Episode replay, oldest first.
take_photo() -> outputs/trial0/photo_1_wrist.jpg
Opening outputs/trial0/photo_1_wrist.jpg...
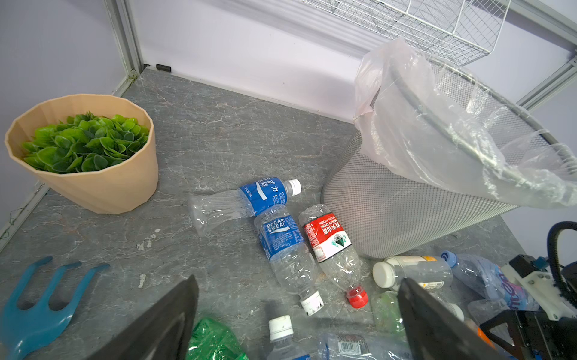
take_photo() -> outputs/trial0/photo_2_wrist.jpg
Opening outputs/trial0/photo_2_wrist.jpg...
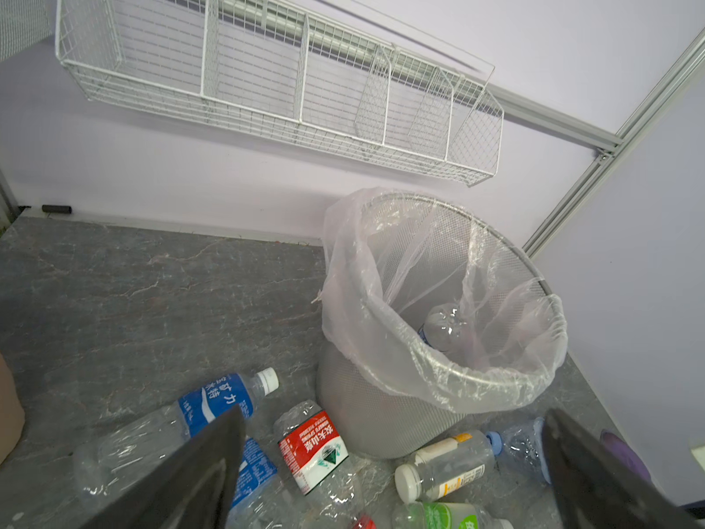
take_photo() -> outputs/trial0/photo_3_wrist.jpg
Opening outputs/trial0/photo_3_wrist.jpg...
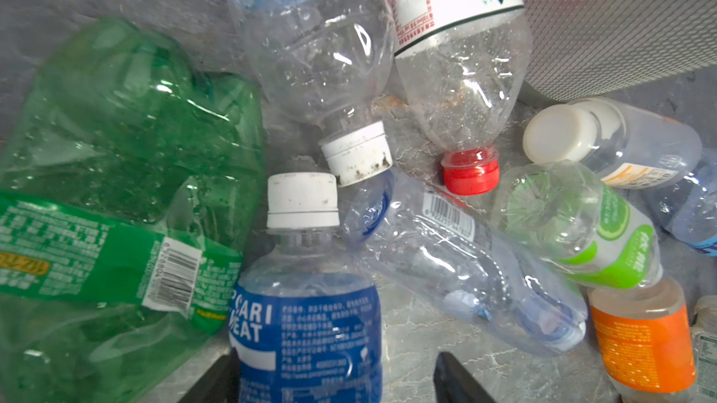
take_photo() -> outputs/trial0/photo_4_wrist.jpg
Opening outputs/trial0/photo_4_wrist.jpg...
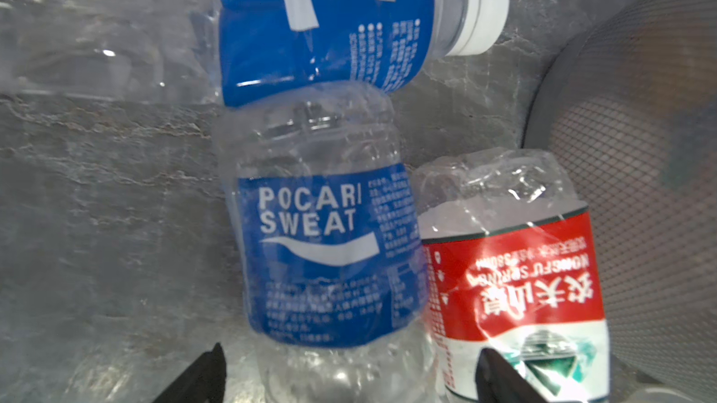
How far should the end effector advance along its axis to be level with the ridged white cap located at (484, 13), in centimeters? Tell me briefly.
7.6 centimetres from the fingertips.
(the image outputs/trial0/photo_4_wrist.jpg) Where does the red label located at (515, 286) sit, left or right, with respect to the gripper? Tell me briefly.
Easy: right.
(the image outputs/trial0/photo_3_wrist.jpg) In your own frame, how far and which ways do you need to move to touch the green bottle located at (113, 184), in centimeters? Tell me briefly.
7.7 centimetres left, 5.1 centimetres up and 3.4 centimetres forward, gripper frame.
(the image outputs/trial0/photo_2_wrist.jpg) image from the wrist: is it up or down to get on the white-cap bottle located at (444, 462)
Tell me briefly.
In the picture, down.
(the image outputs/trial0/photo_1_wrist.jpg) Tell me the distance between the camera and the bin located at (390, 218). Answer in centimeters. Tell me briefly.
About 31.3 centimetres from the camera.
